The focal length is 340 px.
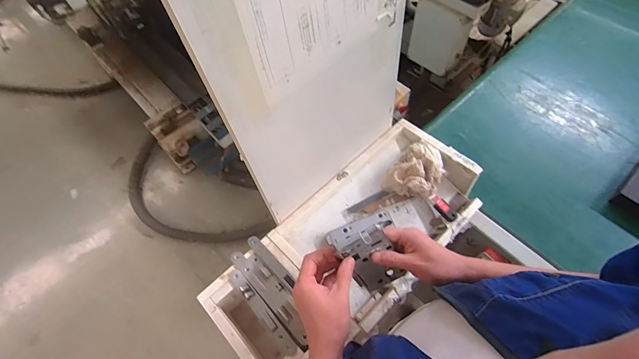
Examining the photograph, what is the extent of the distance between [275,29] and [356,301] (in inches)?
19.84

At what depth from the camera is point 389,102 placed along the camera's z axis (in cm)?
68.3

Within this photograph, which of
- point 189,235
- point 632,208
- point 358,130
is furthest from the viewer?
point 189,235

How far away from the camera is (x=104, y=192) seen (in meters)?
2.197

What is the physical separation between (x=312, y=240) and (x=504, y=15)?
1.672 meters

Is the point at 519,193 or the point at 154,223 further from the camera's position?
the point at 154,223

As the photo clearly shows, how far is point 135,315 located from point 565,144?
2.056 m

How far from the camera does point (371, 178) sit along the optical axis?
73.3 centimetres

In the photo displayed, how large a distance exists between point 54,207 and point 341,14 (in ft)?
8.262

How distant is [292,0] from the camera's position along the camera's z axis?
364 millimetres

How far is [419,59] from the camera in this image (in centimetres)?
210.1

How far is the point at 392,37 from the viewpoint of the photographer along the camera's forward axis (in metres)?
0.548

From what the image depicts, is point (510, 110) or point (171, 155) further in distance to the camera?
point (171, 155)

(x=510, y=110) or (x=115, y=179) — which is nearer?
(x=510, y=110)

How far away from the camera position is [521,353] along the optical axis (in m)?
0.253

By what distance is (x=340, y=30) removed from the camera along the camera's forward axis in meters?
0.447

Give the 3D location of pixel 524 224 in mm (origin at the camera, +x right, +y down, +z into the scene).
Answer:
(546, 120, 896)

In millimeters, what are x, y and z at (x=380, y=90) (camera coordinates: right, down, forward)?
(114, -167, 633)

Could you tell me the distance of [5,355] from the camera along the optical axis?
1.698 m

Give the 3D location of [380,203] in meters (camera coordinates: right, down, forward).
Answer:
(0.128, 0.051, 0.709)

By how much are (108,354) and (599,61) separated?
8.173ft

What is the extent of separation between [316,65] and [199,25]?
18.0cm

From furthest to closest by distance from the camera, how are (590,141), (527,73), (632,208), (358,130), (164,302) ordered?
(164,302)
(527,73)
(590,141)
(632,208)
(358,130)
